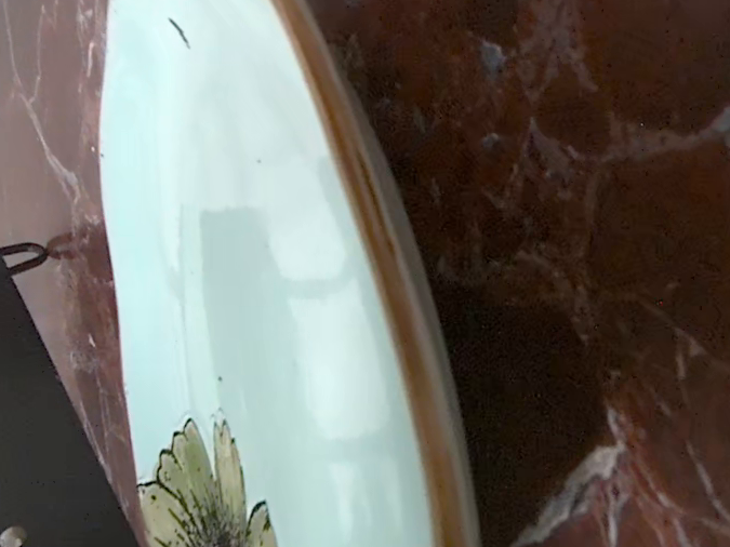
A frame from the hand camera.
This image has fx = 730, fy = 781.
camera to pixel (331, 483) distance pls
15.3 centimeters.
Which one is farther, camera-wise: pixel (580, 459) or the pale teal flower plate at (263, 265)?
The pale teal flower plate at (263, 265).
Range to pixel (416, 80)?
14.2 centimeters.
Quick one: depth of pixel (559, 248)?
12.2 centimeters.
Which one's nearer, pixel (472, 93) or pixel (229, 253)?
Pixel (472, 93).
